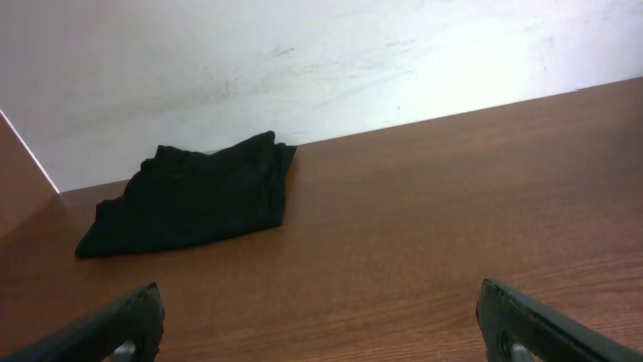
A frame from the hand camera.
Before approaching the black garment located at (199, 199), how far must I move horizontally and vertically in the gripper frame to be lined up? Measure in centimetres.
left: 18.3, then down: 16.3
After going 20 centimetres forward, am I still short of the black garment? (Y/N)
Y.
